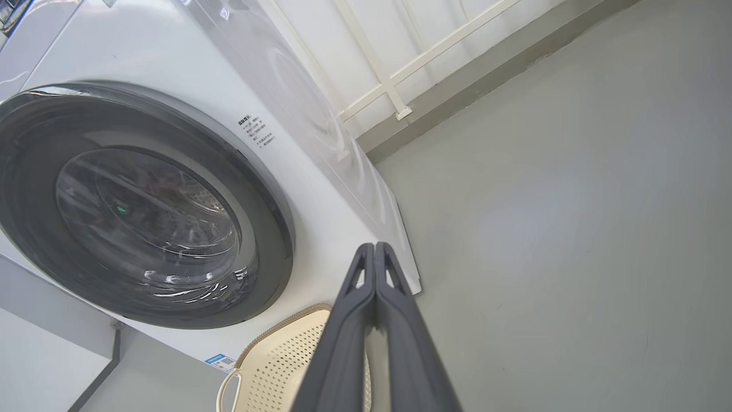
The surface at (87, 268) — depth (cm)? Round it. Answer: 48
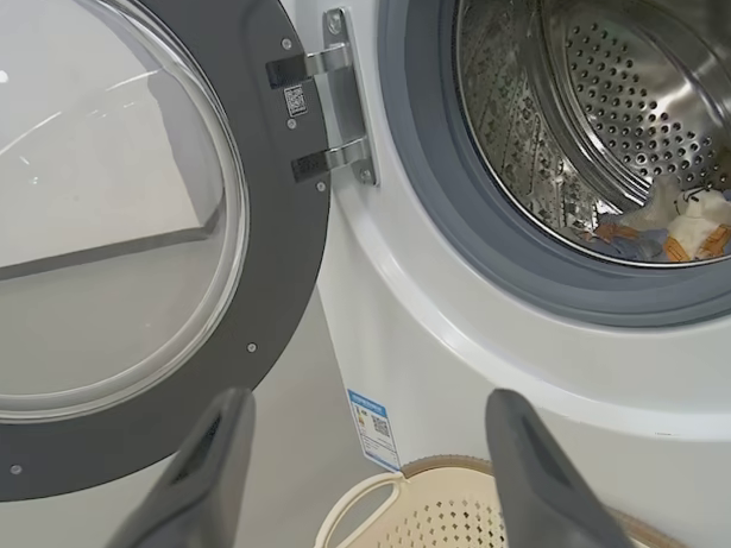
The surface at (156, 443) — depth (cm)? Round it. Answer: 44
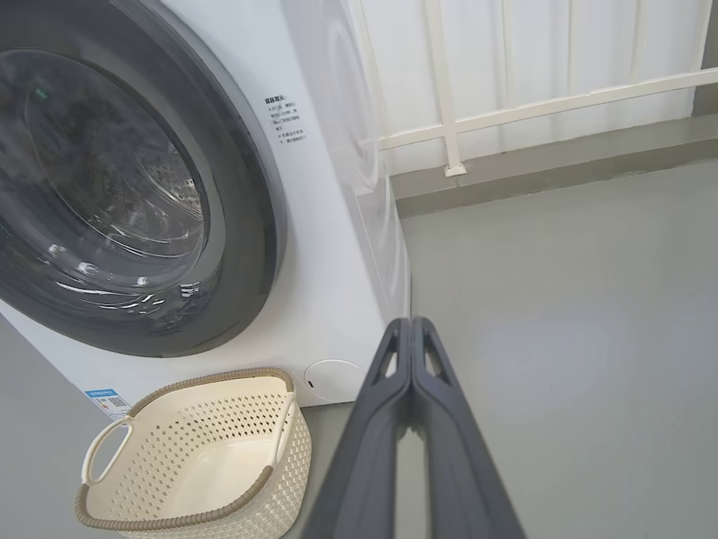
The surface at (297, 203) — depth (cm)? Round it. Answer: 43
